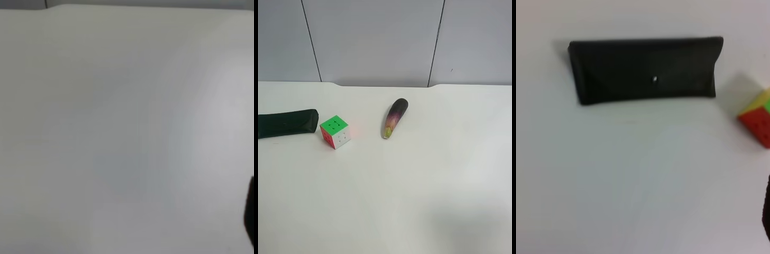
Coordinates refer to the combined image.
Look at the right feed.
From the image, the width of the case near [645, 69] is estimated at 6.4cm.
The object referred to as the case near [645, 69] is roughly 15.9cm long.
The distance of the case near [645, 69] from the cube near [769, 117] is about 13.8cm.
